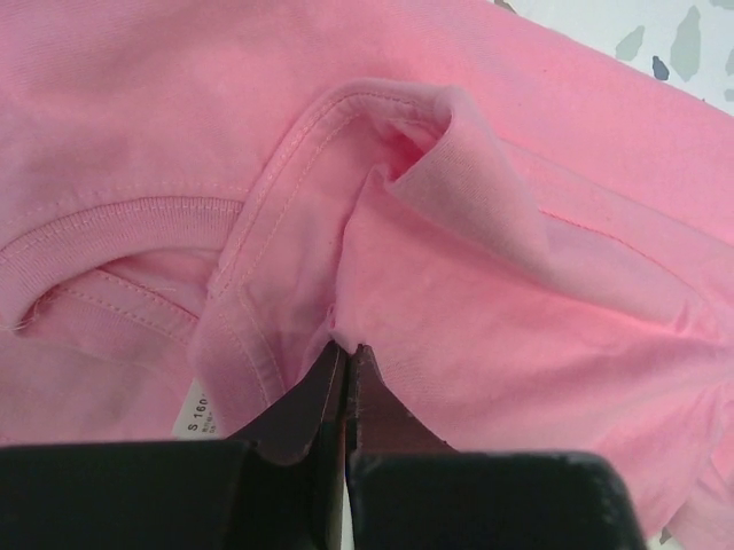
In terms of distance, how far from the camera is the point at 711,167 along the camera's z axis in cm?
18.8

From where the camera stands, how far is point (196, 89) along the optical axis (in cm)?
13.0

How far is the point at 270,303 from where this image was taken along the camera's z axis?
0.146 metres

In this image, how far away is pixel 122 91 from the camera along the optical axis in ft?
0.415

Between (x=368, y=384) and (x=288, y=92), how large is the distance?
93mm

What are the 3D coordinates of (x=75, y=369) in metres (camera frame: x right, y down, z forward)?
(-0.092, 0.028, 0.137)

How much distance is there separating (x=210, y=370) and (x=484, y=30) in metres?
0.146

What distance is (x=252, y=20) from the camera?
0.428 feet

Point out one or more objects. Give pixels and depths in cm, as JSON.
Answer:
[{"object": "pink shirt", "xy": [516, 287], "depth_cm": 16.7}]

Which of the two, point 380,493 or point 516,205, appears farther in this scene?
point 516,205

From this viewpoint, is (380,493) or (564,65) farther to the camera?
(564,65)

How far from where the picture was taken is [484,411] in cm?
16.6

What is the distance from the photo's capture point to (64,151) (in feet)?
0.397

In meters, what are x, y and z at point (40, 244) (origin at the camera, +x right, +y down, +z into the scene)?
(-0.090, -0.009, 0.120)

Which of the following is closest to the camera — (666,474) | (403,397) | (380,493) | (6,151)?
(380,493)

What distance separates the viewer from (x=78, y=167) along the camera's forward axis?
0.404 feet

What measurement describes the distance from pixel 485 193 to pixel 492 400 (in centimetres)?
8.5

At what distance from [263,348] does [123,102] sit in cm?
8.4
